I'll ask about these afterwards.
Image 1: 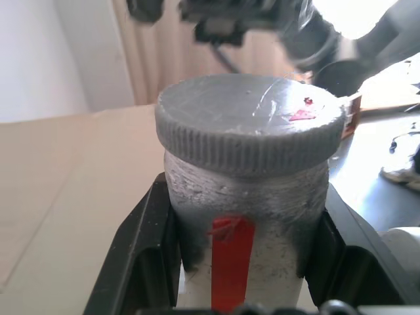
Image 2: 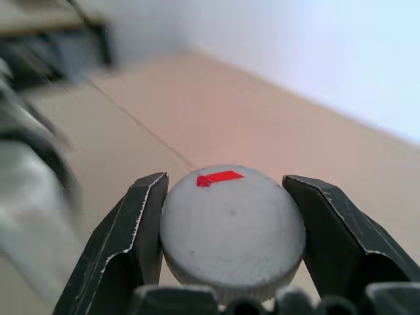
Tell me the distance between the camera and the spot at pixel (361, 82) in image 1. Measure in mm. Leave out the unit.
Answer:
318
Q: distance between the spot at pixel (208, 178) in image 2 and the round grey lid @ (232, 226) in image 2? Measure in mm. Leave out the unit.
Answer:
22
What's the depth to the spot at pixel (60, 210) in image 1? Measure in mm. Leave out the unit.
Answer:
335
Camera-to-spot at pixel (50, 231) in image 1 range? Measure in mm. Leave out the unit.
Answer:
305
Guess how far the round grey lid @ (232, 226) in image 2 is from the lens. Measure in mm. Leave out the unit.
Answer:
77
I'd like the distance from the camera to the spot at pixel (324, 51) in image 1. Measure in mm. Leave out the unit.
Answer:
291
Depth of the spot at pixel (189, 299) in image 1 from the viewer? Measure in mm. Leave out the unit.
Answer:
84
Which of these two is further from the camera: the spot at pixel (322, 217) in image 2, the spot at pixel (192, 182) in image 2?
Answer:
spot at pixel (192, 182) in image 2
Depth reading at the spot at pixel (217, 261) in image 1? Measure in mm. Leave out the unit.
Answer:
65
